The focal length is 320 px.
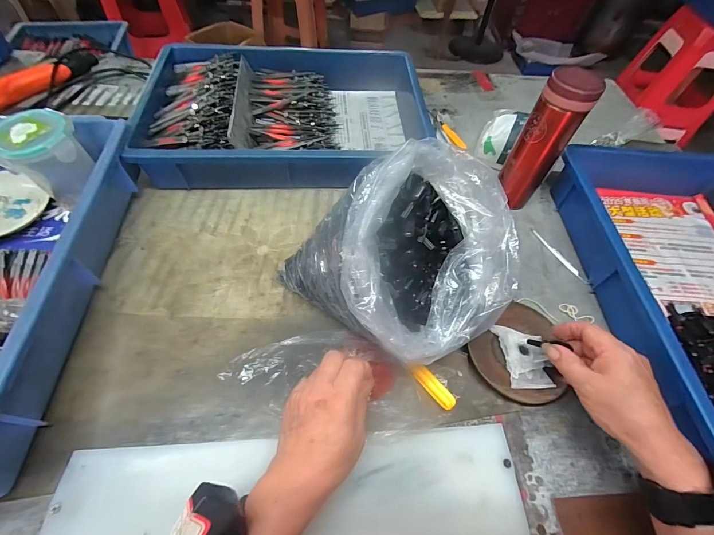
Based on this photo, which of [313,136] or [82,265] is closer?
[82,265]

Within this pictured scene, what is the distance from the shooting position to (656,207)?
52.9 centimetres

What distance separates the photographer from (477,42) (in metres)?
2.15

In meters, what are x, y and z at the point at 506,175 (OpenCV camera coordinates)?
(0.223, -0.138, 0.483)

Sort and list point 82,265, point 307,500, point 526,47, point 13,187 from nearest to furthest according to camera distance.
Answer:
1. point 307,500
2. point 82,265
3. point 13,187
4. point 526,47

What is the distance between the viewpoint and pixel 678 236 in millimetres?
495

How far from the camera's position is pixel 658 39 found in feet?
5.19

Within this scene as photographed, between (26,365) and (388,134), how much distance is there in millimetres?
558

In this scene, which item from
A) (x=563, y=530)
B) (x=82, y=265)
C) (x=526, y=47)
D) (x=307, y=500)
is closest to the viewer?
(x=307, y=500)

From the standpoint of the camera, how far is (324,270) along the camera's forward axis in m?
0.33

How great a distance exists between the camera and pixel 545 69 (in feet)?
6.98

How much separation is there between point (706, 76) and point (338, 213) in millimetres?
2228

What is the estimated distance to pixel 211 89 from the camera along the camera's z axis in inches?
19.15

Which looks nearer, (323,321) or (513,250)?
(513,250)

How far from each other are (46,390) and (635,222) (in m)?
0.79

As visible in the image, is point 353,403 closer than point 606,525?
Yes

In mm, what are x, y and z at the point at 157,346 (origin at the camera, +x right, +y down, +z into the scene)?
(-221, 87, 358)

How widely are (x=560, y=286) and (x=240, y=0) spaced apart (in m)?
2.74

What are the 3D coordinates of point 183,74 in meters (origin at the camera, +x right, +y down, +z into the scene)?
(-0.296, -0.329, 0.550)

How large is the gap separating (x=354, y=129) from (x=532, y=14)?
2263 millimetres

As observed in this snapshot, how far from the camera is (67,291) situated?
329 millimetres

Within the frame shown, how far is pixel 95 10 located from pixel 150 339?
6.554 feet

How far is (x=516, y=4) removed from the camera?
201.0cm
